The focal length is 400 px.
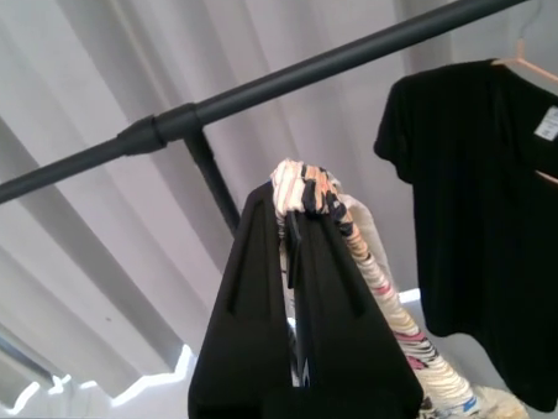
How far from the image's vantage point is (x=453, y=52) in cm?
91.8

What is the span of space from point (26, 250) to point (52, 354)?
50.1 cm

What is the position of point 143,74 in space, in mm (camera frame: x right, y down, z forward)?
(-285, -283, 816)

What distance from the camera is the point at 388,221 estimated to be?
1.268m

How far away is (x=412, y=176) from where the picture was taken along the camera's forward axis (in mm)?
643

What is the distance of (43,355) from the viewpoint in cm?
129.1

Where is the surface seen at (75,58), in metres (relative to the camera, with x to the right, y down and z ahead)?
(-0.384, -0.285, 0.718)

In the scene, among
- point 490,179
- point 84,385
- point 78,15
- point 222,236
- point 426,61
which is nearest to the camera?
point 490,179

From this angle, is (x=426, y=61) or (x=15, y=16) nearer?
(x=15, y=16)

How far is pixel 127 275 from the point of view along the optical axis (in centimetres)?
115.0

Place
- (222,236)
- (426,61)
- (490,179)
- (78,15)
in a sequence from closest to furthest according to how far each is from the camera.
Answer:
1. (490,179)
2. (78,15)
3. (426,61)
4. (222,236)

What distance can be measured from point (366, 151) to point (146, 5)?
0.634 metres

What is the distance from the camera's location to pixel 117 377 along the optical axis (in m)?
1.403

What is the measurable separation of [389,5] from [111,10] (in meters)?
0.536

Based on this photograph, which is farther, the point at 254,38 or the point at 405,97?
the point at 254,38

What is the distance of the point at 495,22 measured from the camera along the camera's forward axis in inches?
35.17

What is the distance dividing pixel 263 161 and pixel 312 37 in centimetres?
33.0

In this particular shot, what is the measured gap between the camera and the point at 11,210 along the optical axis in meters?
0.888

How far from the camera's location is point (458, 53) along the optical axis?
92.1cm

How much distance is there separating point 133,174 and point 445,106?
26.59 inches

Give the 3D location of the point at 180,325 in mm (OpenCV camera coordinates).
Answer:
(-333, 390, 1326)

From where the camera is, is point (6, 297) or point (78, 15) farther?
point (6, 297)

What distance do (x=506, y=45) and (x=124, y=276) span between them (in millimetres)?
1142
